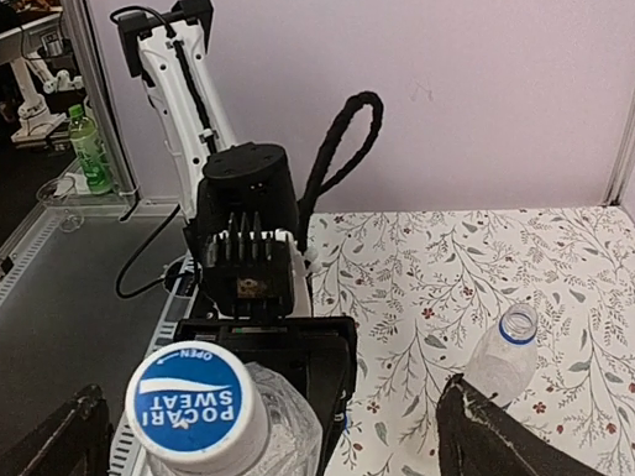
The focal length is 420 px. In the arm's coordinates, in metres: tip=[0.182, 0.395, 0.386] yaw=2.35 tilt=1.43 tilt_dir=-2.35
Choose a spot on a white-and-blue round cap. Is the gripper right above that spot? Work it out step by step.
White-and-blue round cap: pixel (198, 409)
Where the gripper would land: (273, 407)
Offset right in the picture ≈ -0.015 m
Offset up in the picture ≈ -0.008 m
Picture right, in the arm's axes = (cos(yaw), sin(yaw)) = (cos(2.35), sin(2.35)) = (-0.703, 0.711)
Picture up, in the arm's axes = (-sin(yaw), cos(yaw)) = (-0.711, -0.703)
Move = offset right · picture right + offset up · picture up = -0.015 · (-0.703, 0.711) + (-0.008) · (-0.711, -0.703) = (0.016, -0.005) m
Target = tip + move = (0.182, 0.395) + (0.016, -0.005) = (0.198, 0.390) m
Length of the move = √(0.016² + (-0.005)²) = 0.017 m
Lined up (within 0.02 m)? 0.017 < 0.02, so yes
